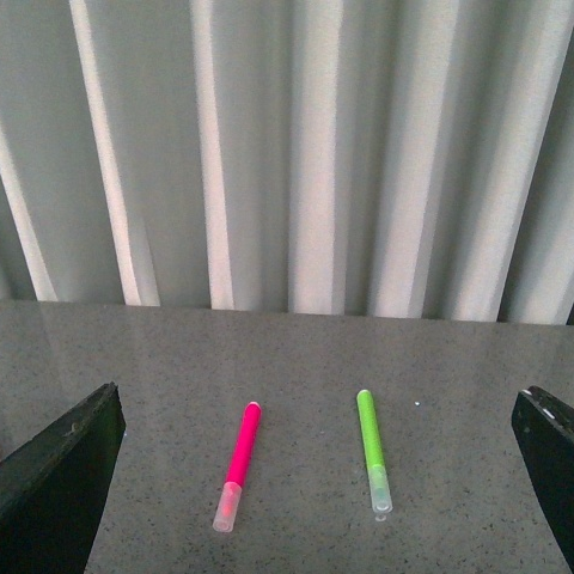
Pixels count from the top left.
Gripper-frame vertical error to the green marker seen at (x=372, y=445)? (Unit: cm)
Down: 26.1 cm
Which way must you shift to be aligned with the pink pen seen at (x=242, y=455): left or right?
Left
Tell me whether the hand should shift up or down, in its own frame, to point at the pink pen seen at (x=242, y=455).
Down
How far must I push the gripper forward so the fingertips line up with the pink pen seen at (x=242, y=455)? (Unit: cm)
21.3 cm
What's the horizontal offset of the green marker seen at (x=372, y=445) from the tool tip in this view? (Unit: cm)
Right: 8.2 cm
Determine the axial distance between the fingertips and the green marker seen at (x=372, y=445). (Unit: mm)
224 mm
